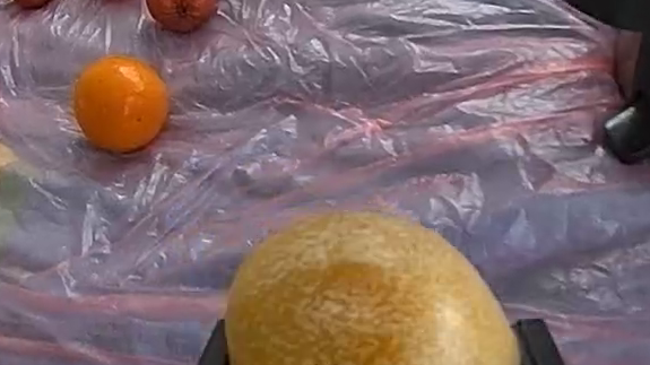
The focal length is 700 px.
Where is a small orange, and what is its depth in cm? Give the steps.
Location: (119, 97)
Edges: (120, 55), (120, 153)
Span in pixels = 153 - 55 = 98 px
True span ~ 4.0 cm
Distance = focal length * true span / span in pixels = 700 * 4.0 / 98 = 28.6 cm
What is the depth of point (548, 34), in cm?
28.5
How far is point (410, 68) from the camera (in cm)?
27.6
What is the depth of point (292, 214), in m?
0.239
